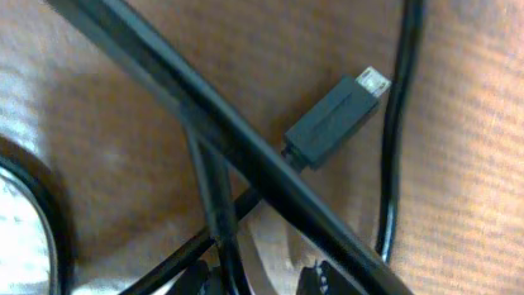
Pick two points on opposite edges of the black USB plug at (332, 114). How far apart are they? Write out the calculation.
True span ≈ 1.0 cm
Opposite edges: (320, 102), (351, 133)
Apparent span = √((351 - 320)² + (133 - 102)²) = 44 px
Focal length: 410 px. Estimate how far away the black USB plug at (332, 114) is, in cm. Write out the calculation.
Depth = focal length · true span / apparent span = 410 · 1.0 / 44 = 9.3 cm
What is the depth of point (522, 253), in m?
0.126
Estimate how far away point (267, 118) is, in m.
0.096
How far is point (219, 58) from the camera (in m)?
0.090
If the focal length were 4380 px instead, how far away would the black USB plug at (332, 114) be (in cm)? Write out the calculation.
Depth = focal length · true span / apparent span = 4380 · 1.0 / 44 = 99.5 cm
